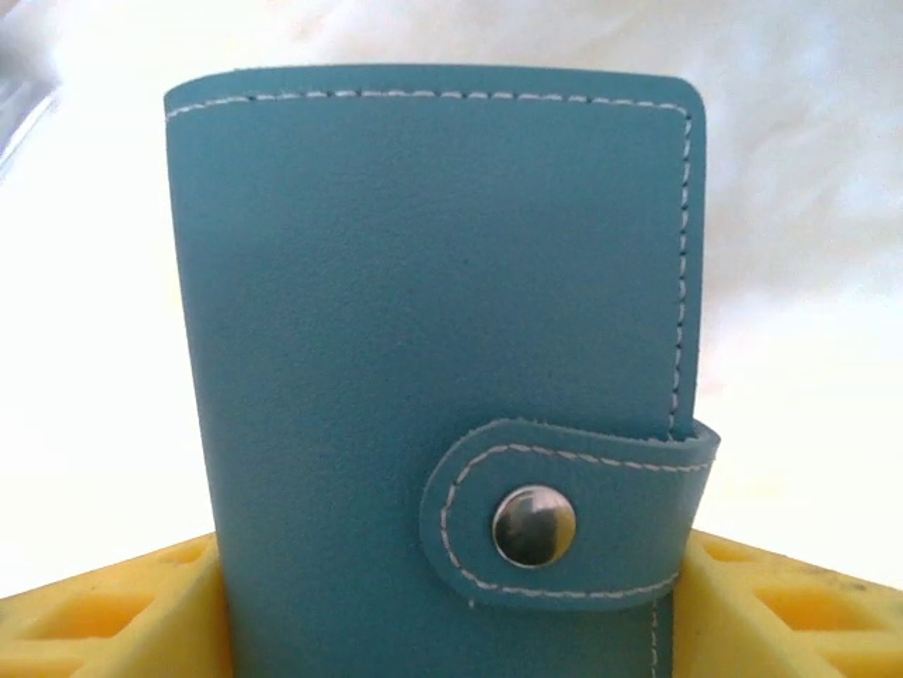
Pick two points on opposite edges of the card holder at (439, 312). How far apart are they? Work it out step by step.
Real size ≈ 6.0 cm
Edges: (193, 384), (698, 363)
Apparent size = √((698 − 193)² + (384 − 363)²) = 505 px
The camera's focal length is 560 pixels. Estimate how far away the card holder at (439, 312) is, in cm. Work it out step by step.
Distance = focal length × real size / apparent size = 560 × 6.0 / 505 = 6.7 cm
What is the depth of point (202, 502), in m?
0.174
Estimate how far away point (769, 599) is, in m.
0.069
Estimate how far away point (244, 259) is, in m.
0.060
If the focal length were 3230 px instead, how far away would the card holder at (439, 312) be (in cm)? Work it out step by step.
Distance = focal length × real size / apparent size = 3230 × 6.0 / 505 = 38.4 cm
